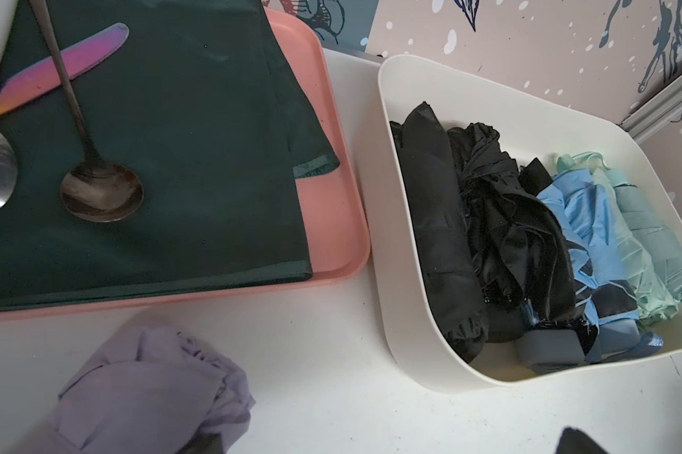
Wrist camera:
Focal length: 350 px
Which side of the spoon at 100,187 would you tap to send it toward the middle of the picture, left or right? left
If x were measured rightward from the left edge, which of the spoon at 100,187 and the image centre would have the higher x, the object or the centre? the centre
